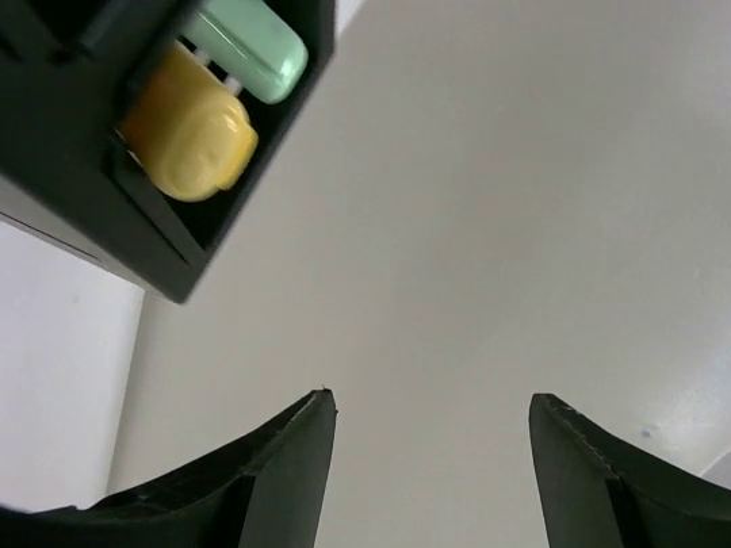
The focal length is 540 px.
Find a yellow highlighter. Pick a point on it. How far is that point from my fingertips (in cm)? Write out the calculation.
Where the fingertips would meet: at (428, 397), depth ≈ 14.9 cm
Yellow highlighter: at (187, 131), depth ≈ 9.5 cm
Forward = object depth − fingertip depth = 9.5 − 14.9 = -5.4 cm
Right of the fingertips ≈ -4.3 cm
Down from the fingertips ≈ -5.5 cm
Straight-line distance = √(forward² + right² + down²) = √((-5.4)² + (-4.3)² + (-5.5)²) = 8.8 cm
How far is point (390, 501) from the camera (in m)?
0.556
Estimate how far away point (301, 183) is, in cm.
39.9
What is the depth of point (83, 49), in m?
0.073
